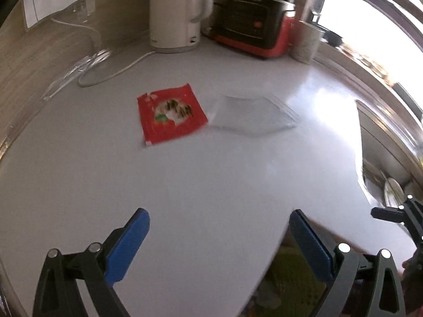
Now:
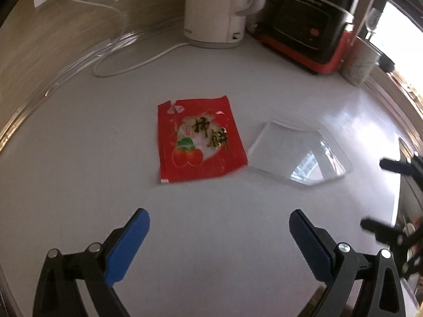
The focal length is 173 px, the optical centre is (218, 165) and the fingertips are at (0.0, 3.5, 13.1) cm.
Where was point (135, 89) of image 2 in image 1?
[117, 90]
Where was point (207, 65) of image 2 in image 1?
[172, 65]
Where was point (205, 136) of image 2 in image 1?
[175, 111]
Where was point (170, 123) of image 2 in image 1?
[148, 107]
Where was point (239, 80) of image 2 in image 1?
[198, 72]
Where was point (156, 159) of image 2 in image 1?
[140, 131]
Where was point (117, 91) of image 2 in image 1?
[103, 94]
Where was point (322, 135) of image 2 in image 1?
[270, 100]
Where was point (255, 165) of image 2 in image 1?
[215, 124]
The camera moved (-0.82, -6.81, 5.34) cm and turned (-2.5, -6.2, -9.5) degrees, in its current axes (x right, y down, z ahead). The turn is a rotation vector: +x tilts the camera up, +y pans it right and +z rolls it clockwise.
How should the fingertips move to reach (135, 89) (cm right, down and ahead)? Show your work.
In image 1: (117, 90)
Lens distortion: too large to triangulate
Depth by eye ≈ 23.5 cm
Right of the camera ≈ -13.4 cm
Down from the camera ≈ -12.3 cm
Offset = (right, down, depth) - fingertips = (-13.4, -12.3, 23.5) - (0.0, 3.5, 13.1) = (-13.4, -15.8, 10.4) cm
Between the fingers? no
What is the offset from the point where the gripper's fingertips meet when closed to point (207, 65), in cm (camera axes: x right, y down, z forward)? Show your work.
In image 1: (172, 65)
Lens distortion: too large to triangulate
Depth by eye ≈ 27.8 cm
Right of the camera ≈ -2.1 cm
Down from the camera ≈ -18.3 cm
Offset = (right, down, depth) - fingertips = (-2.1, -18.3, 27.8) - (0.0, 3.5, 13.1) = (-2.1, -21.8, 14.7) cm
Between the fingers? no
